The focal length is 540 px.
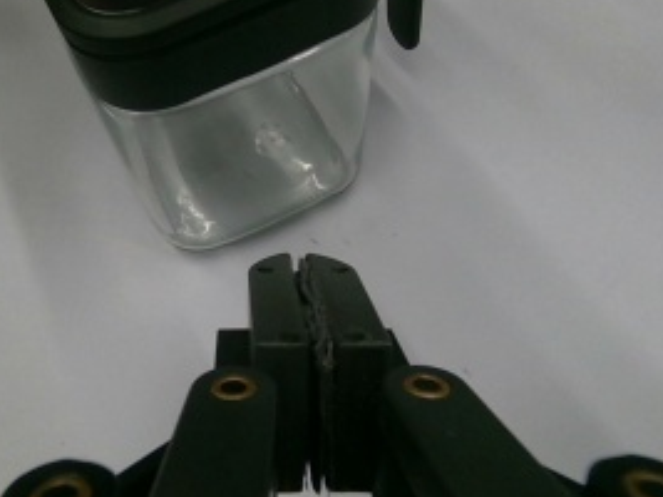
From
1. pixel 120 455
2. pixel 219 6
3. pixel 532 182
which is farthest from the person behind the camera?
pixel 532 182

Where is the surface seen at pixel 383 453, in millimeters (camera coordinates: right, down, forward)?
(7, 28, 74)

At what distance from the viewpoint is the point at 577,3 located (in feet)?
0.763

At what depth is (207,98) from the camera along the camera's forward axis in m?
0.117

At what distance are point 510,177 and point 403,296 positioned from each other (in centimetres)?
5.8

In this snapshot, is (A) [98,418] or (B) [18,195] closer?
(A) [98,418]

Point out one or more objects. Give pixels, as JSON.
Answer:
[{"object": "black lid band", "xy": [224, 48]}]

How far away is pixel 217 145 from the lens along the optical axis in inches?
5.23

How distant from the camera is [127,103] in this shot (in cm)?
10.9

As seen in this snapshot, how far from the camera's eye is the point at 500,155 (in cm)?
19.3

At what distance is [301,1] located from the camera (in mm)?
111

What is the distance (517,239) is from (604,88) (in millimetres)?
75

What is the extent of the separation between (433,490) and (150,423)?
0.350 ft

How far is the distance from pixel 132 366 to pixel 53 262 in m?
0.047

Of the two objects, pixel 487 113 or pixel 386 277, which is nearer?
pixel 386 277

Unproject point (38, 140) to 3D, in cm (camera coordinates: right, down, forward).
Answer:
(-11.0, -4.1, 19.0)

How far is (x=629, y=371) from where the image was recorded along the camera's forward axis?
15.7cm

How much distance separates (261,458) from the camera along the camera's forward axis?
0.057 m
